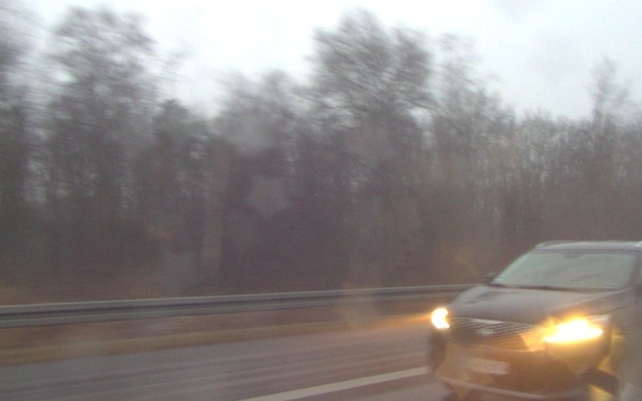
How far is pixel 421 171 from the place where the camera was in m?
50.2

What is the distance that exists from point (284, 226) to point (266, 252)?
3.39ft

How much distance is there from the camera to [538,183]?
1082 inches

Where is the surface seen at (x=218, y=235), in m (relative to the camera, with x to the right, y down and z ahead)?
(-6.86, 2.24, 40.48)

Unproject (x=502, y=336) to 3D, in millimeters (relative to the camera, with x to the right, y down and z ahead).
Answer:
(1754, 1270, 6001)

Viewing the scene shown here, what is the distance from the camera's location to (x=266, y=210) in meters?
20.3

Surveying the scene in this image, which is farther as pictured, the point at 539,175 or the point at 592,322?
the point at 539,175

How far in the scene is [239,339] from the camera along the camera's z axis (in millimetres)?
10700

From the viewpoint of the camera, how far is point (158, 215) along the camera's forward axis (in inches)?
1844

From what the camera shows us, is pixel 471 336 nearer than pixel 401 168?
Yes

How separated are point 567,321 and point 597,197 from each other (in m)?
45.5

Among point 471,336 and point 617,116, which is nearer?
point 471,336

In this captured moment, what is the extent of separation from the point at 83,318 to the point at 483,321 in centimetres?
614

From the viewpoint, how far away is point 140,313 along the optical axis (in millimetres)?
9863

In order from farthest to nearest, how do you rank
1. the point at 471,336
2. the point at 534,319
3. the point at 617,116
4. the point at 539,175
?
the point at 617,116 → the point at 539,175 → the point at 471,336 → the point at 534,319

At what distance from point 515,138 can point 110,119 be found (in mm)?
48767

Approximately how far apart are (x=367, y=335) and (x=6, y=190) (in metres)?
38.0

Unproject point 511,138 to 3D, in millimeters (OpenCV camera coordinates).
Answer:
(23192, -7242, 78007)

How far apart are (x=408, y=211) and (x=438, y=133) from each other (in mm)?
9321

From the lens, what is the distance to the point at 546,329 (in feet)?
18.6

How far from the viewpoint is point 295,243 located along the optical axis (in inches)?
772

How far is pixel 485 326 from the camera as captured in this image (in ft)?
19.9

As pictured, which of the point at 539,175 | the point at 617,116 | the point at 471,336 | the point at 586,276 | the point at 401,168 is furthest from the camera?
the point at 401,168
